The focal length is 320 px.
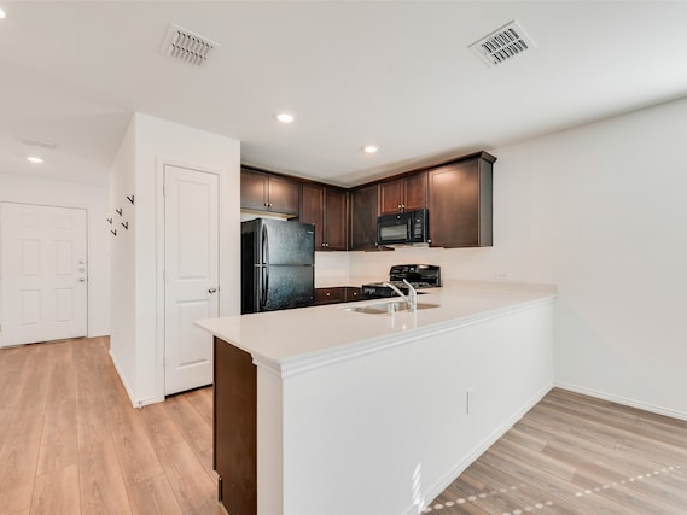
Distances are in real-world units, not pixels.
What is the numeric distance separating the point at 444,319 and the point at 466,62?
1.52 meters

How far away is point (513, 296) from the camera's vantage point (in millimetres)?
2808

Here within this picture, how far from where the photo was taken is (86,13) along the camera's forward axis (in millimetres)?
1557

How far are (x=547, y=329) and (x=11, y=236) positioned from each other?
662 centimetres

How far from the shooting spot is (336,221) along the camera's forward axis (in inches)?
182

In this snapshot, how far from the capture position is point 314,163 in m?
4.00

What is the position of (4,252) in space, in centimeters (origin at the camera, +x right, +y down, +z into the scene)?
(-457, -7, 441)

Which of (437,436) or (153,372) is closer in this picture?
(437,436)

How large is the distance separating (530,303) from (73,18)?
10.8 feet

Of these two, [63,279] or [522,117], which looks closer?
[522,117]

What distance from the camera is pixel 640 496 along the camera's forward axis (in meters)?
1.62

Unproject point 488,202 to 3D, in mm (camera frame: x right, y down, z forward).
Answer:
(1511, -579, 3356)

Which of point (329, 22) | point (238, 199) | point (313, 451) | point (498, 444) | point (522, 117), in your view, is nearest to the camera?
point (313, 451)

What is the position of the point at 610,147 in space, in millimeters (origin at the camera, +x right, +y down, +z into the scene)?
(2232, -919, 2683)

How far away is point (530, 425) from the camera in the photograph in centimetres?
231

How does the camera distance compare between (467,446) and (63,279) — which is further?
(63,279)

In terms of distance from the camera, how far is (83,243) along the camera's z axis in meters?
4.99

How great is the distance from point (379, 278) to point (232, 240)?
7.43ft

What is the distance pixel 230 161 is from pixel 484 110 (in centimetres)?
231

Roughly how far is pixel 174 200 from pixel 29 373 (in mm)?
2566

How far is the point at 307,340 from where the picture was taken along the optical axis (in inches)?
48.8

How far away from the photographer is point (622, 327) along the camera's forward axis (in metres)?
2.63

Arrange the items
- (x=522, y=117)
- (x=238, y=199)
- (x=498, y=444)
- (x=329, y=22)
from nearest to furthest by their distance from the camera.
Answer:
1. (x=329, y=22)
2. (x=498, y=444)
3. (x=522, y=117)
4. (x=238, y=199)
